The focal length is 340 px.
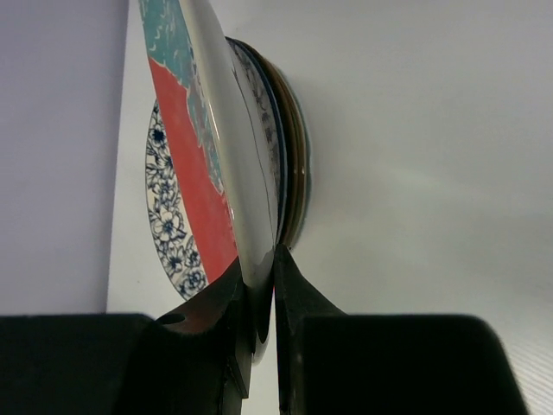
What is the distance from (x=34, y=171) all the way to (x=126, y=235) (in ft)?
0.521

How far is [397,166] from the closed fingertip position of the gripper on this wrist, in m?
0.133

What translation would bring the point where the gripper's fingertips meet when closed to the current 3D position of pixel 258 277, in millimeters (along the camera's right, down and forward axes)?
(-1, 2, -41)

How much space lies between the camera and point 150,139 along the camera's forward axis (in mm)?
357

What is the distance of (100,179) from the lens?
0.565m

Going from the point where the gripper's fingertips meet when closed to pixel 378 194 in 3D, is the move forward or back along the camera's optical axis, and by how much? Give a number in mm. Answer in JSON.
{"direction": "forward", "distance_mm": 99}

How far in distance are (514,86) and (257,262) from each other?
0.178 meters

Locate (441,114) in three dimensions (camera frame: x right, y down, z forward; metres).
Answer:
(0.103, -0.060, 0.214)

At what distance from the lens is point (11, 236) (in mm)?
502

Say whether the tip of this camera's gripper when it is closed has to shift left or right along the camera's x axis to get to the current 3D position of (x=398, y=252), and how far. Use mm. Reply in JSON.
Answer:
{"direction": "right", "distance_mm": 90}

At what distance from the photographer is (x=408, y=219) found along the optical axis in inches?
9.21

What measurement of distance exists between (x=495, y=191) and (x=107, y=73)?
0.542m

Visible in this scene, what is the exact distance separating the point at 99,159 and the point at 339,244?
1.492 feet

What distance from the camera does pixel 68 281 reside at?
585 millimetres

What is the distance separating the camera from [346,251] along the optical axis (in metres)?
0.269

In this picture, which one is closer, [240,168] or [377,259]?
[240,168]

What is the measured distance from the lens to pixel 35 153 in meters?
0.488

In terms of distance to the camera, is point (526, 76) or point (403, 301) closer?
point (526, 76)

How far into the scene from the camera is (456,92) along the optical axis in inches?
8.16

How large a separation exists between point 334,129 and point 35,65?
435mm

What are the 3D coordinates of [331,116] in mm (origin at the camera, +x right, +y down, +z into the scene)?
(42, -74, 270)

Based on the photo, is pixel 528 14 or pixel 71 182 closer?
pixel 528 14

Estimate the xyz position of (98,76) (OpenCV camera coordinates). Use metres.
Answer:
(-0.272, -0.201, 0.511)

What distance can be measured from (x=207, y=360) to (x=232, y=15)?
36.7 centimetres

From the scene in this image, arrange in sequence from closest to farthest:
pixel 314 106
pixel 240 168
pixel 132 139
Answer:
pixel 240 168 → pixel 314 106 → pixel 132 139

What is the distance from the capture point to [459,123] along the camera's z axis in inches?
8.18

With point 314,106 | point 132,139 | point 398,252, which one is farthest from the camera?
point 132,139
